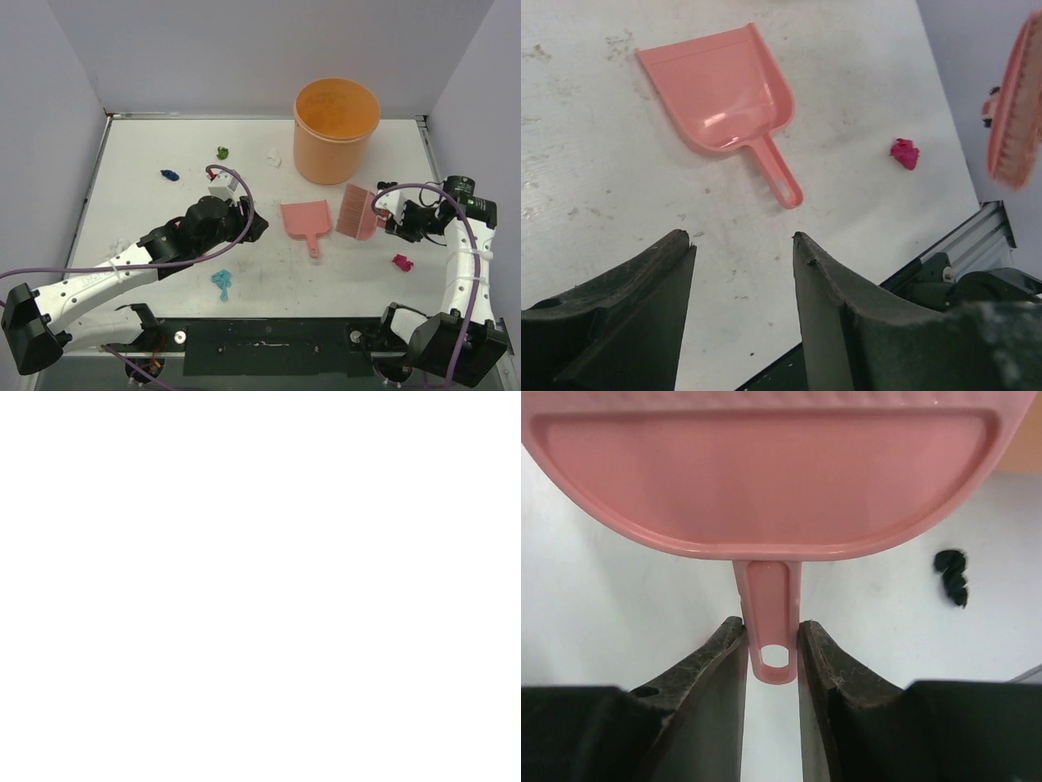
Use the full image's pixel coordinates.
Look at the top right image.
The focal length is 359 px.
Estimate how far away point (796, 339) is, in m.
0.394
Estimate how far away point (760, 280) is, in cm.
37.9
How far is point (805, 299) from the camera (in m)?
0.113
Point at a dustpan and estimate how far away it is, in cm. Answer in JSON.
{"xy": [722, 93], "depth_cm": 38.1}
